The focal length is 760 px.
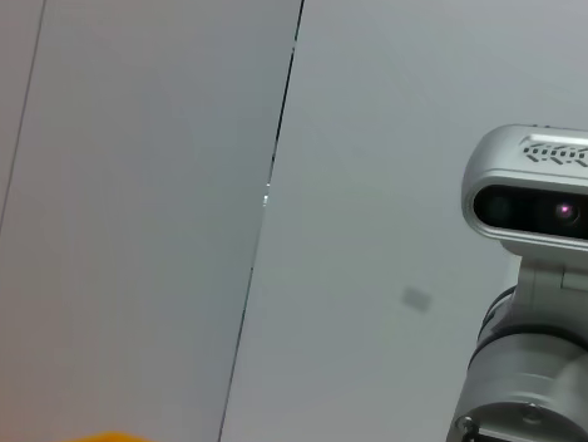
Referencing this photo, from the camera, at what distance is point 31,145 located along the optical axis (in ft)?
1.771

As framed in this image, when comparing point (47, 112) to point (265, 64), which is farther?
point (265, 64)

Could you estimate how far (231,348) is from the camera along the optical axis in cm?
88.1

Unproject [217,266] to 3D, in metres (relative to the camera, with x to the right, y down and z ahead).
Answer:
(-0.082, 0.049, 0.820)

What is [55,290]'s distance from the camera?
58.2cm

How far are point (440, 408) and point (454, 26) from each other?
41.6cm

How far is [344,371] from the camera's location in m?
0.849

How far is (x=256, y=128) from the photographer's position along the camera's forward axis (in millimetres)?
854

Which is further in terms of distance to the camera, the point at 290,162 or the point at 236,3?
the point at 290,162

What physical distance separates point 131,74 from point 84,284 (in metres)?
0.175

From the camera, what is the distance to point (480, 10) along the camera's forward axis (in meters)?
0.847

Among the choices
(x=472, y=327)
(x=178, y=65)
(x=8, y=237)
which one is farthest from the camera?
(x=472, y=327)

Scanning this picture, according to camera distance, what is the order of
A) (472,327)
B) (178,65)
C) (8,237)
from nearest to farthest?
(8,237), (178,65), (472,327)

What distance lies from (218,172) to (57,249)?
245mm

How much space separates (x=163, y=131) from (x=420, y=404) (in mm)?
398

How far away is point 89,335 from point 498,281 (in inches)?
16.76

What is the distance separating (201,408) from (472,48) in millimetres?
493

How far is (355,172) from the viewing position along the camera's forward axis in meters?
0.871

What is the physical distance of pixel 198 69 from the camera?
727 millimetres

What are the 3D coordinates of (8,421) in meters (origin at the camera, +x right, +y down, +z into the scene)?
(-0.208, 0.146, 0.555)

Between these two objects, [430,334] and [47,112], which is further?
[430,334]

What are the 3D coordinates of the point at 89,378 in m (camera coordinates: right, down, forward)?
(-0.171, 0.132, 0.637)

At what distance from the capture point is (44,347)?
22.83 inches
